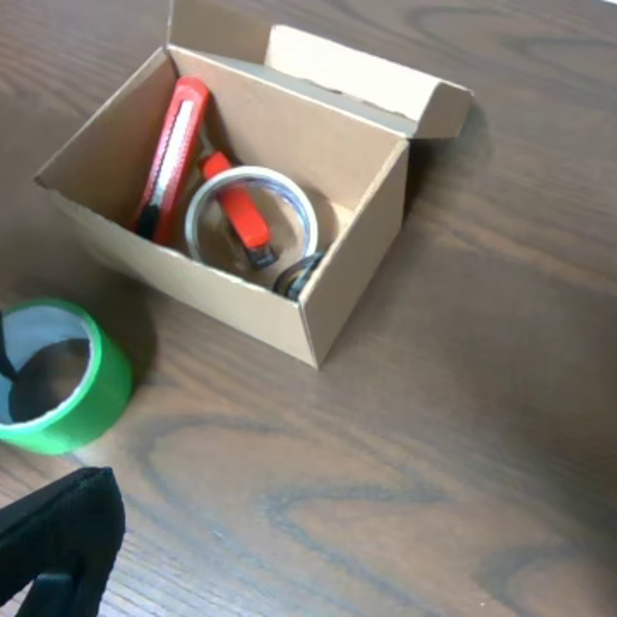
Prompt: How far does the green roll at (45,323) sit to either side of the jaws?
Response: Left 22.4cm

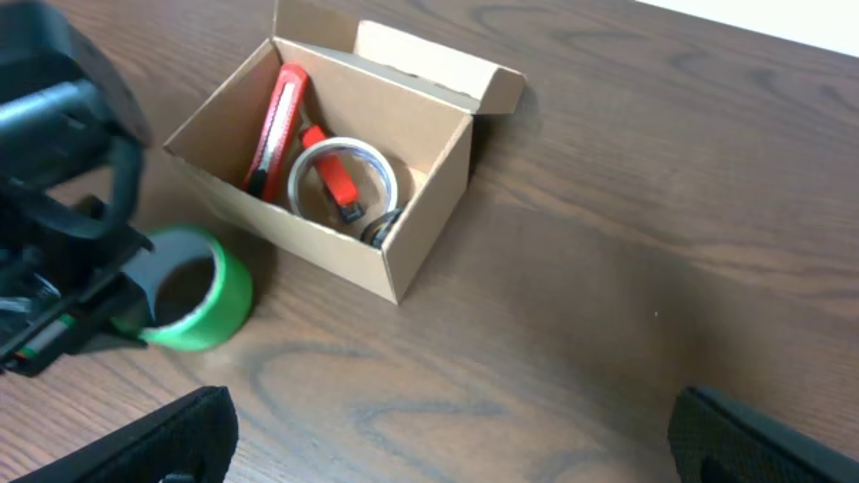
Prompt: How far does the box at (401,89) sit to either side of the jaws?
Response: Left 4.1cm

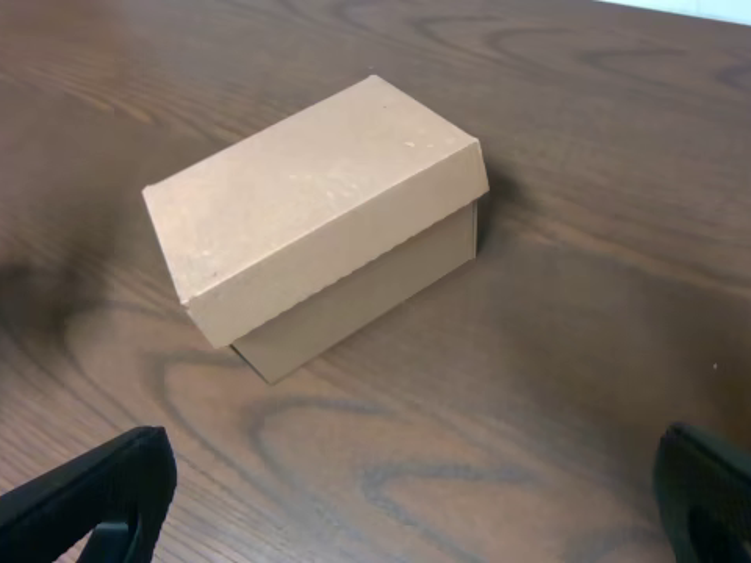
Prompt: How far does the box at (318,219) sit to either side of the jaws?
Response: Left 5.4cm

